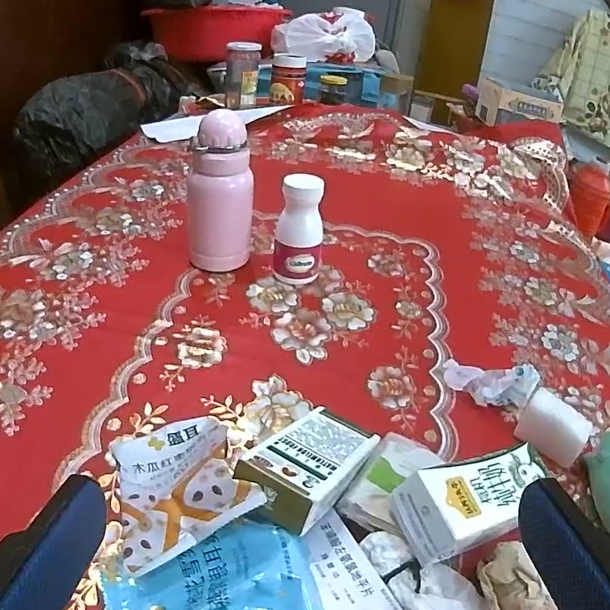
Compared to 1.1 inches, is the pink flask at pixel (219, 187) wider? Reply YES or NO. YES
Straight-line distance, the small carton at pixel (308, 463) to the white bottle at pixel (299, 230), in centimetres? About 26.7 centimetres.
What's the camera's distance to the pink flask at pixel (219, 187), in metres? 0.452 metres.
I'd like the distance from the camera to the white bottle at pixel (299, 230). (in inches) 18.7 inches.
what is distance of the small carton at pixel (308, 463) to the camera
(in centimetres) About 27.9 centimetres from the camera.
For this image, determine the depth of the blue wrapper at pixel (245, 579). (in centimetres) Approximately 23.6 centimetres.
